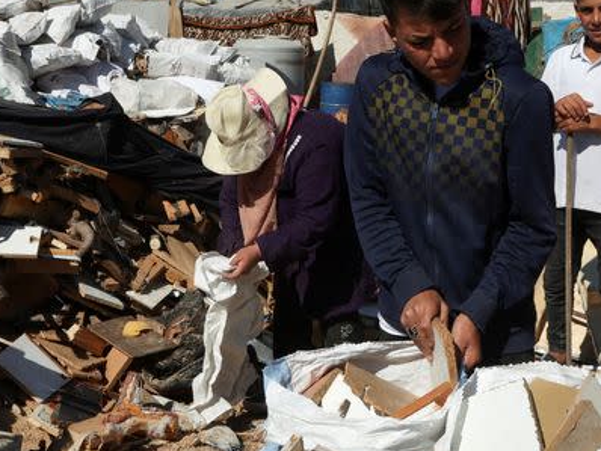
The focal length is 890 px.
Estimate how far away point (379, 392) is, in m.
2.752
